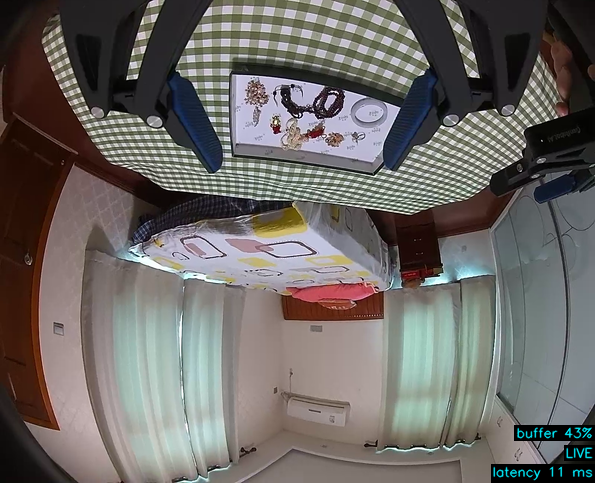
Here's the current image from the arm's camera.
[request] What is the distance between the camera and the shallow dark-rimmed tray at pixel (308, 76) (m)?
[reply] I'd say 0.29 m.
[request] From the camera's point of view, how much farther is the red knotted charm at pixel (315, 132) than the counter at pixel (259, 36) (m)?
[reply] Looks like 0.19 m.
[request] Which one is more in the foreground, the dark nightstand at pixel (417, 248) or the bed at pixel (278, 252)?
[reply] The closer one is the bed.
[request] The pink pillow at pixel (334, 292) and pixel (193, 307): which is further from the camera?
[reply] The pink pillow at pixel (334, 292) is the more distant one.
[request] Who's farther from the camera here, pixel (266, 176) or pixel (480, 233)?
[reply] Pixel (480, 233), it's more distant.
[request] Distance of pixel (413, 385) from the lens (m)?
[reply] The depth is 1.88 m.
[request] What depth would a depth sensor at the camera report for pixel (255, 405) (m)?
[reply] Around 2.10 m.
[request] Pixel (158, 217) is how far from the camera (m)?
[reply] About 1.25 m from the camera.
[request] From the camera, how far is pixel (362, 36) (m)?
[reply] Somewhere near 0.23 m.
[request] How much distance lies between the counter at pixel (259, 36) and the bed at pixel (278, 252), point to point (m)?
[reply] My estimate is 0.89 m.
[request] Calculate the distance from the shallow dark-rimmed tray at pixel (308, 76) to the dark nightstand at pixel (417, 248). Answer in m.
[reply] Roughly 2.22 m in a straight line.
